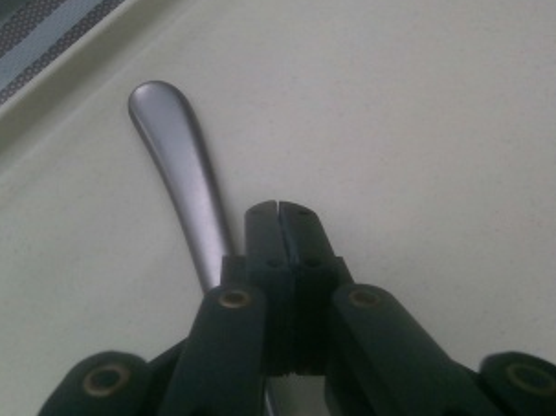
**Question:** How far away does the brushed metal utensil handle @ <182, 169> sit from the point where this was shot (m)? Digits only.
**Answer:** 0.119

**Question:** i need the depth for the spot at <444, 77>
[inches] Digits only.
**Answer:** 5.4

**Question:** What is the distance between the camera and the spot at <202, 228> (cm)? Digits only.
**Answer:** 10.9

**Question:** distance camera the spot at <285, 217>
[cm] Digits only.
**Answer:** 9.3

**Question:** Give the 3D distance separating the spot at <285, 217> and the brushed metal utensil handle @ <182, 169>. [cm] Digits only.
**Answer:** 4.2

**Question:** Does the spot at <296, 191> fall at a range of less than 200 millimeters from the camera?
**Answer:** Yes

